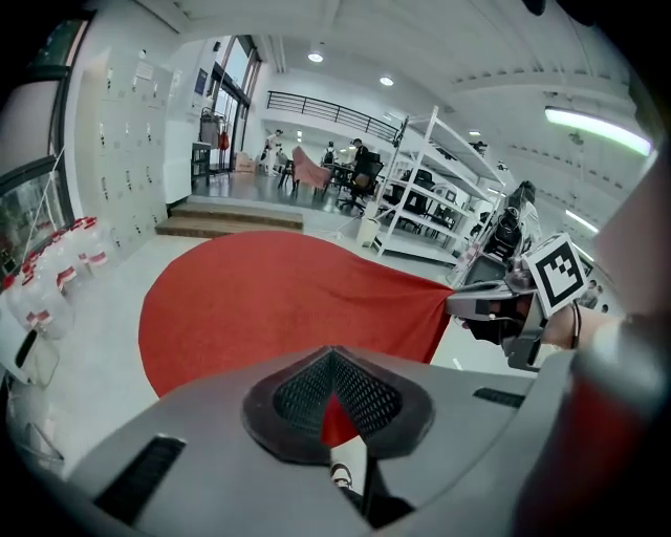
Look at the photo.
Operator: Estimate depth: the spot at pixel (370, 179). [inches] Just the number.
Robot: 102.0
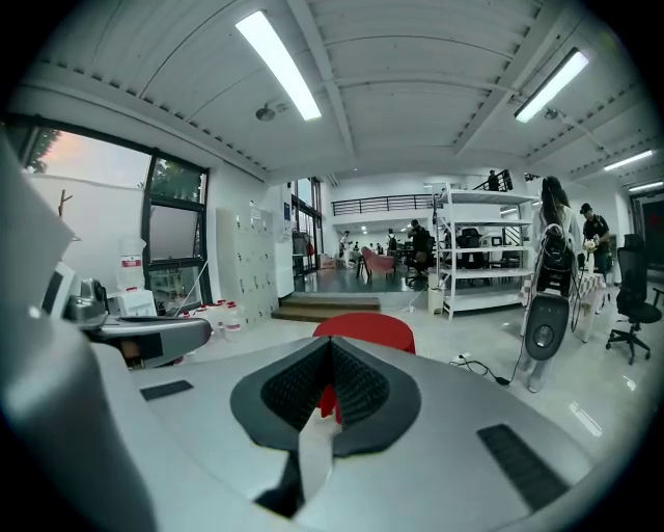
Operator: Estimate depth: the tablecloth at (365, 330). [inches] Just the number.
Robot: 29.9
